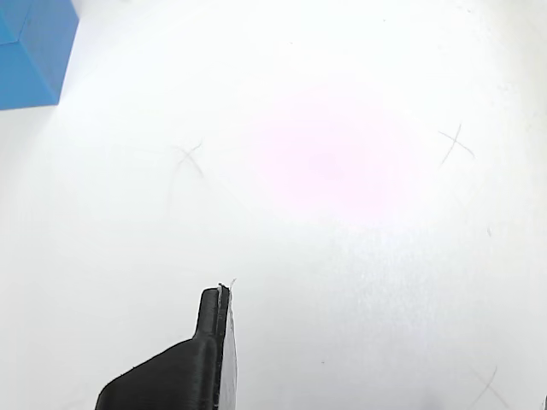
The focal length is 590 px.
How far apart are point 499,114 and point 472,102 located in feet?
0.042

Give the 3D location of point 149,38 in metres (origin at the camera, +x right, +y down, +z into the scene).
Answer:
(-0.061, -0.074, 0.242)

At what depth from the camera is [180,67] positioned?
23.5 cm

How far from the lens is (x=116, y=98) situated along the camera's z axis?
0.754ft

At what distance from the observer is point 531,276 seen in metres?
0.202

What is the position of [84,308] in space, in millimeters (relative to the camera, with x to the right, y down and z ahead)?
(-73, 36, 197)

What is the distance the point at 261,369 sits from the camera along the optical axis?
19.0cm

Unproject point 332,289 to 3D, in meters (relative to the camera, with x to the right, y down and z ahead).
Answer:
(0.015, 0.028, 0.200)

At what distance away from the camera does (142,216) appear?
0.689 feet

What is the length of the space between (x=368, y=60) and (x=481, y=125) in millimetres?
54

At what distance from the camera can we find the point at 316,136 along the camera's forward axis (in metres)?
0.223

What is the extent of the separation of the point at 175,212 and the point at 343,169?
6.3cm

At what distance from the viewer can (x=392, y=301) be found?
0.199 metres

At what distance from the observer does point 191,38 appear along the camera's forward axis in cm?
24.2

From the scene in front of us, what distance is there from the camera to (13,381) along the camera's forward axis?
185mm

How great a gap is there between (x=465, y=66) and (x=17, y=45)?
0.598 ft

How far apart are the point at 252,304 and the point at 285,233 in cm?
2.8

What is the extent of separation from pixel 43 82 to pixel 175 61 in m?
0.058
